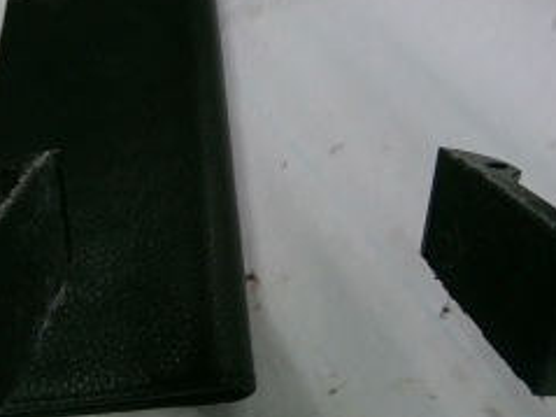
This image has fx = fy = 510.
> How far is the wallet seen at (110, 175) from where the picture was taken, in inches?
6
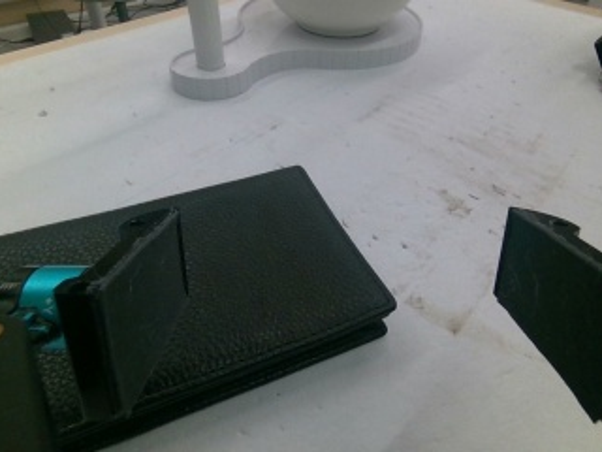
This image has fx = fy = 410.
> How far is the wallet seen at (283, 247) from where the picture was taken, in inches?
7
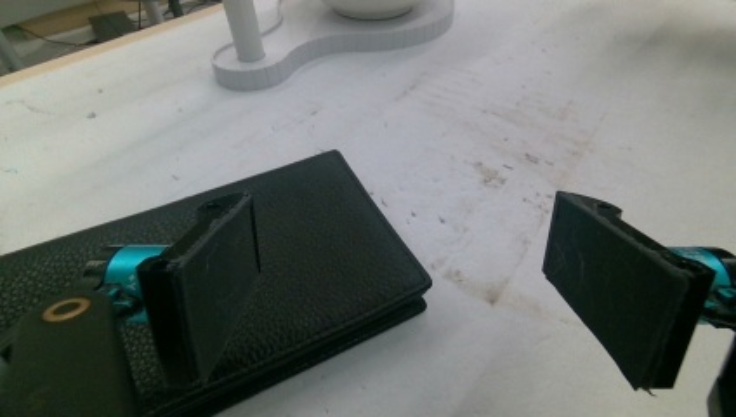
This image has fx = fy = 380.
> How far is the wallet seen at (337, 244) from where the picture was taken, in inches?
6
